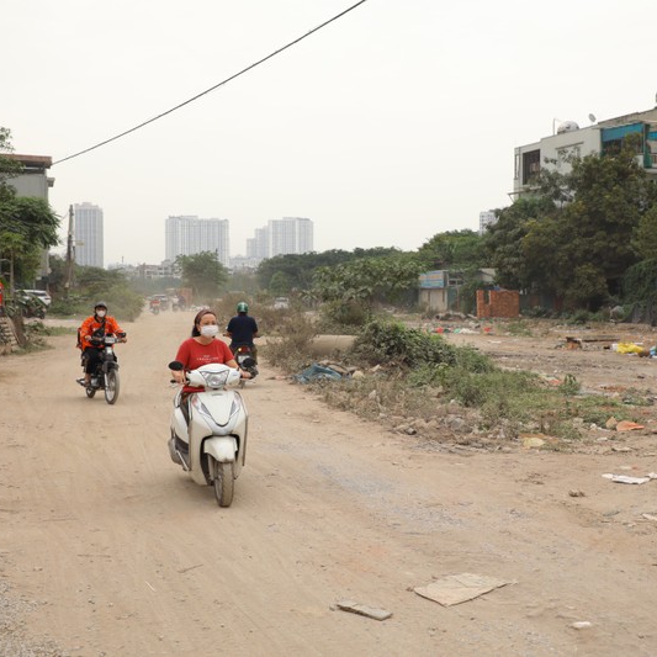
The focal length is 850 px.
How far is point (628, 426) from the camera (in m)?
11.414
